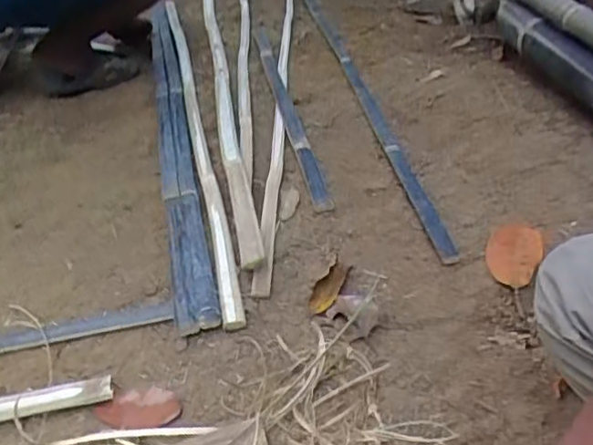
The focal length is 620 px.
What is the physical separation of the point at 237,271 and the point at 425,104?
22.83 inches

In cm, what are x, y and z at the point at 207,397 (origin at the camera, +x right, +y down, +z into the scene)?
(-9.5, 18.7, 66.0)

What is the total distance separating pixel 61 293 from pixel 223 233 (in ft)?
0.782

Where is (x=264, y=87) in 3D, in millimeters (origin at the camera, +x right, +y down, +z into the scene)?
(-78, -323, 1480)

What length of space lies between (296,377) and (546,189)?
1.594 ft

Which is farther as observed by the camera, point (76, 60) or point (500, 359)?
point (76, 60)

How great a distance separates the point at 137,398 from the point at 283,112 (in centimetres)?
82.4

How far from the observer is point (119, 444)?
0.603 meters

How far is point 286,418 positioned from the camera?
2.051ft

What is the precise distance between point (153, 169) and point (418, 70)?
2.129 ft

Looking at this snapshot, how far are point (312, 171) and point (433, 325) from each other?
426 mm

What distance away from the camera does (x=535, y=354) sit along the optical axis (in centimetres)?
68.3

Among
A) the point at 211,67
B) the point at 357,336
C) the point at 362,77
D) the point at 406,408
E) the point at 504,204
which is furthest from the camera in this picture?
the point at 211,67

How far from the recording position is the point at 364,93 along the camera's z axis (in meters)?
1.378

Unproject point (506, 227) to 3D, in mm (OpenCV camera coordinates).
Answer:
(284, 7, 834)

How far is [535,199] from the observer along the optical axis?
2.915 feet

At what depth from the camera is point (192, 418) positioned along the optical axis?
0.638 metres

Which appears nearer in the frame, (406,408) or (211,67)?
(406,408)

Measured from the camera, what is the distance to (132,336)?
2.447ft

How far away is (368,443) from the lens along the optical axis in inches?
23.20

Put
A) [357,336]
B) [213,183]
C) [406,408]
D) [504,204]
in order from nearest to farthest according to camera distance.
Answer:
[406,408], [357,336], [504,204], [213,183]

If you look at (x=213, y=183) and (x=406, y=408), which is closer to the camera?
(x=406, y=408)

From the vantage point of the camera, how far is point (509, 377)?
65.4 cm
